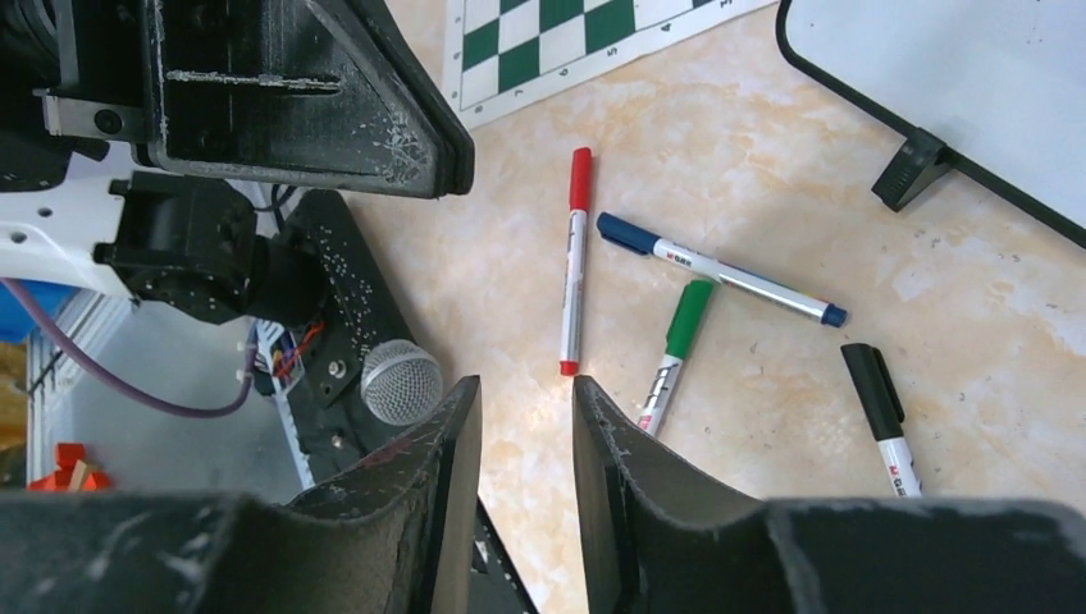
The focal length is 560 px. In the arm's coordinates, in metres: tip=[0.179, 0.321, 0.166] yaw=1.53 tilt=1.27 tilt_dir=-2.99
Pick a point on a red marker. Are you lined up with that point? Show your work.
Red marker: at (582, 156)
Spot straight below the gripper: (697, 443)
Error right in the picture ≈ -0.050 m
Error up in the picture ≈ 0.175 m
Picture right, in the arm's axes = (cos(yaw), sin(yaw)) = (cos(1.53), sin(1.53)) = (0.041, 0.999)
Picture up, in the arm's axes = (-sin(yaw), cos(yaw)) = (-0.999, 0.041)
Move = error right × picture right + error up × picture up = -0.050 × (0.041, 0.999) + 0.175 × (-0.999, 0.041) = (-0.177, -0.043) m
New position = tip + move = (0.179, 0.321) + (-0.177, -0.043) = (0.002, 0.278) m
Length of the move = √((-0.177)² + (-0.043)²) = 0.182 m
Lined up (within 0.02 m)? 0.182 ≥ 0.02, so no
